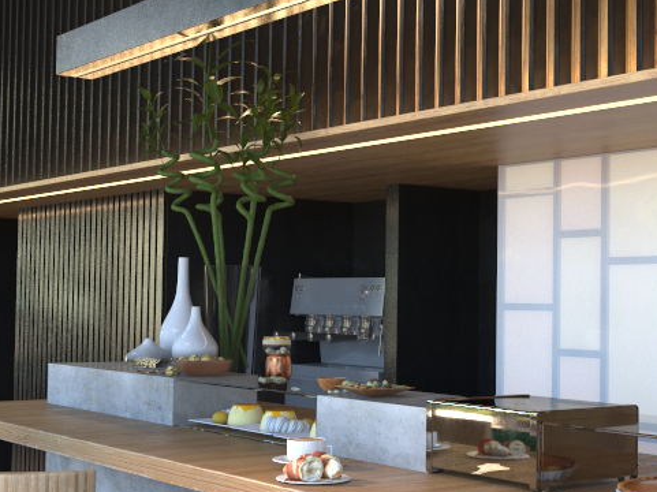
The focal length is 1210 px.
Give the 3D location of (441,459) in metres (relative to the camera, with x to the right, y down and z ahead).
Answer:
(0.26, 0.49, 2.78)

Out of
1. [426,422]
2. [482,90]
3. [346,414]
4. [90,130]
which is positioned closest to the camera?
[426,422]

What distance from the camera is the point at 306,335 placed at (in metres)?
6.39

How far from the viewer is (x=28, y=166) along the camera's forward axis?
6590 millimetres

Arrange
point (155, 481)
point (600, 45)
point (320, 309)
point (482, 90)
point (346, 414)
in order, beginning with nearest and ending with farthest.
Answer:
point (346, 414)
point (600, 45)
point (482, 90)
point (155, 481)
point (320, 309)

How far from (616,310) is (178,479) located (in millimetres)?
2109

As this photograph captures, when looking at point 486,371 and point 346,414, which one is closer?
point 346,414

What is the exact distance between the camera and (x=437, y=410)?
2803 millimetres

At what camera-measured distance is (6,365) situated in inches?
356

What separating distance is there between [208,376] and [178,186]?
2.51m

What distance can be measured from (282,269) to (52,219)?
1.67m

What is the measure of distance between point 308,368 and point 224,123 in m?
1.93

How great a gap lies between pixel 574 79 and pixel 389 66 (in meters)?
0.82

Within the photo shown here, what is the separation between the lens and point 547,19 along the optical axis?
3499 mm

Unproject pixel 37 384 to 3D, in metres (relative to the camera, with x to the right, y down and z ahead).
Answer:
(-1.80, 0.86, 7.71)

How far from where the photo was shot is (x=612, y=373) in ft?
14.8

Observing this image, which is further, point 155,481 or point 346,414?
point 155,481

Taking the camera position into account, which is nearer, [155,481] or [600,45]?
[600,45]

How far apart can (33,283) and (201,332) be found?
4.01 meters

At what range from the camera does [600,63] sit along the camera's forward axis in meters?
3.32

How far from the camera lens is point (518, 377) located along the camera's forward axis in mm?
4918

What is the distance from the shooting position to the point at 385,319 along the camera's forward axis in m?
5.95

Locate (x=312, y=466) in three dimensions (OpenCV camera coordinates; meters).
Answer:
(-0.03, 0.48, 2.67)
